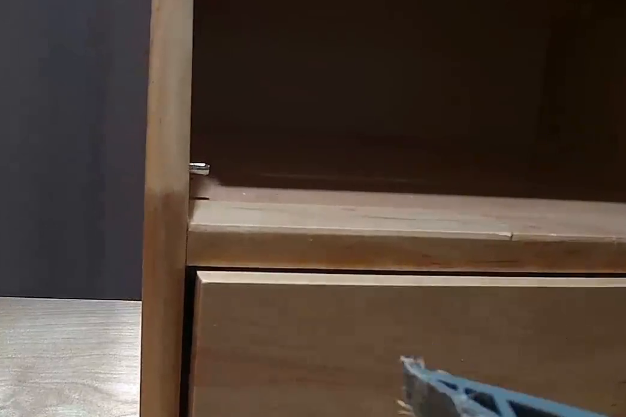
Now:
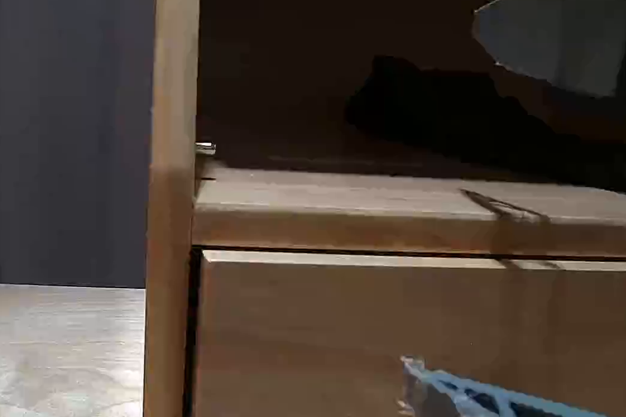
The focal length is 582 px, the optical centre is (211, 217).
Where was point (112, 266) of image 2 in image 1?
[107, 284]
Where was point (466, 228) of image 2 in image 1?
[454, 246]
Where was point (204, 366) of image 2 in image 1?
[199, 384]
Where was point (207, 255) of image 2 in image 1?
[201, 276]
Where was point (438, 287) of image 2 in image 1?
[429, 304]
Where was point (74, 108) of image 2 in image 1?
[67, 120]
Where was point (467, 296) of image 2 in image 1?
[457, 312]
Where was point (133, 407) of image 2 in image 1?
out of view
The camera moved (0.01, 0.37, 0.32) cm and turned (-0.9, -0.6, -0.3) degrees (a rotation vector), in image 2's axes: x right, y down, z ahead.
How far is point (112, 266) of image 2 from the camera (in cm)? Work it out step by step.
Match in image 1: (107, 284)
Lens distortion: small
Corrected for the turn = (107, 284) rotated by (0.9, 0.6, 0.3) degrees = (113, 274)
Shift in y = 274 - 266 = 8 px, too small to triangulate
Estimated depth ≈ 102.9 cm
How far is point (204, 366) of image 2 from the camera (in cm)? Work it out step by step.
Match in image 1: (199, 384)
Lens distortion: small
Corrected for the turn = (199, 384) rotated by (0.9, 0.6, 0.3) degrees = (204, 374)
Shift in y = 374 - 366 = 8 px, too small to triangulate
Estimated depth ≈ 18.9 cm
